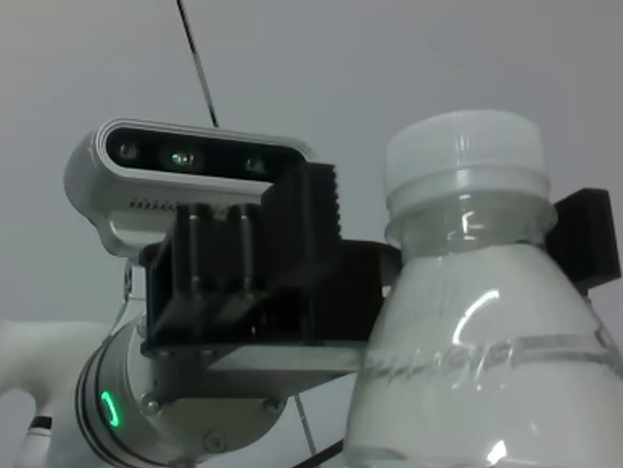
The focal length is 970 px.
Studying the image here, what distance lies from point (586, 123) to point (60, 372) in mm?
511

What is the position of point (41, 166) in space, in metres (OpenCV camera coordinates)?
(-0.203, -0.051, 0.726)

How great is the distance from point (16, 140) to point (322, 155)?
231 mm

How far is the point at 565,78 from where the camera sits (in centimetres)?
78.5

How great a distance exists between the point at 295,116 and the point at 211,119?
0.211 ft

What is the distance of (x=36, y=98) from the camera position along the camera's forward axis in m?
0.721

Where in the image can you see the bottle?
(499,436)

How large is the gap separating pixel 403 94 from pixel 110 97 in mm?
224

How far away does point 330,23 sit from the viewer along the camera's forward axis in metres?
0.750

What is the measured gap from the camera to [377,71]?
760mm

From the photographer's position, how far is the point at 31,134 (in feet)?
2.371

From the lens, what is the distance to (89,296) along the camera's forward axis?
742 mm

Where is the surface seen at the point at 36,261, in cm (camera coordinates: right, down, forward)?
(-20.9, 2.1, 73.3)

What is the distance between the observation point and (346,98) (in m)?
0.759

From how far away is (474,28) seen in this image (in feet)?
2.520
